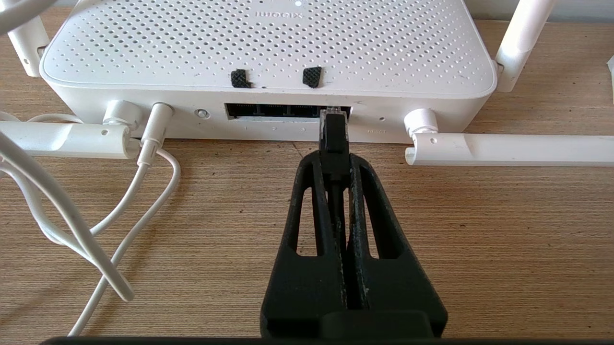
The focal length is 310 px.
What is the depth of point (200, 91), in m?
0.126
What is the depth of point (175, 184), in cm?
14.1
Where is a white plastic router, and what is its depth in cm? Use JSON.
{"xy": [141, 51], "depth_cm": 13.2}
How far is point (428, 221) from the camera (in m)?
0.139
